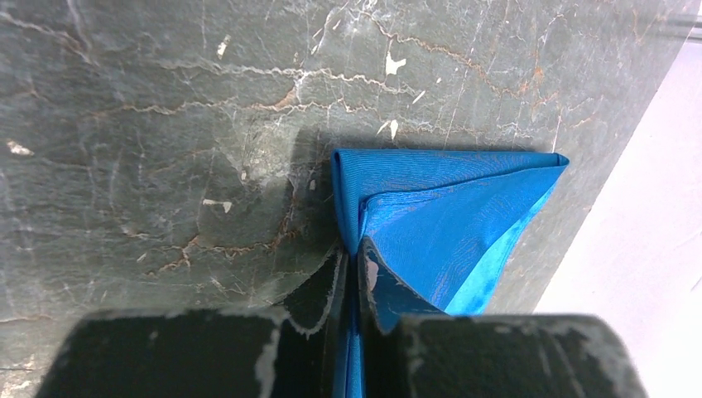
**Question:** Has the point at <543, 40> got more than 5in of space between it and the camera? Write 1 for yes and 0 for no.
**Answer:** 1

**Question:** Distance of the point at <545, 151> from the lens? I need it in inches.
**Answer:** ~11.5in

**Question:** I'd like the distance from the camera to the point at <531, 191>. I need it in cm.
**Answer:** ~27.7cm

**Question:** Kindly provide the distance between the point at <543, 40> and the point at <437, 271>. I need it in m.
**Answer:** ~0.148m

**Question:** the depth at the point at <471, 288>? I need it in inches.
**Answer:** ~10.6in

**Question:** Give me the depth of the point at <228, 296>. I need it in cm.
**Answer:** ~12.1cm

